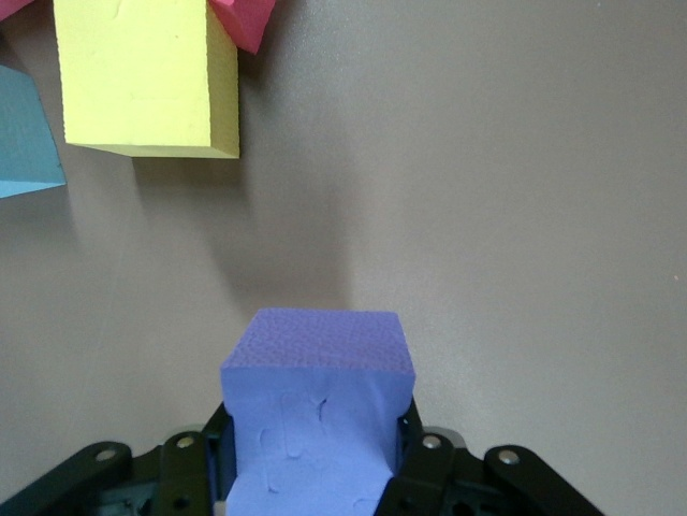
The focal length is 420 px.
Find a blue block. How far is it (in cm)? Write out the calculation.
Location: (318, 382)
Endpoints: (229, 412), (404, 412)
Apparent size = 404 - 229 = 175 px
True size: about 5.5 cm
Distance from the camera = focal length * true size / apparent size = 420 * 5.5 / 175 = 13.2 cm
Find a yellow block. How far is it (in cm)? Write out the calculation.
Location: (148, 67)
Endpoints: (61, 79), (236, 79)
Apparent size = 236 - 61 = 175 px
True size: about 7.9 cm
Distance from the camera = focal length * true size / apparent size = 420 * 7.9 / 175 = 19.0 cm
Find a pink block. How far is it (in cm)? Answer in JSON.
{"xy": [244, 18], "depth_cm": 19.1}
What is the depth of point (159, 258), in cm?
24.7
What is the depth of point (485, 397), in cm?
26.9
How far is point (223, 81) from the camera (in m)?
0.201
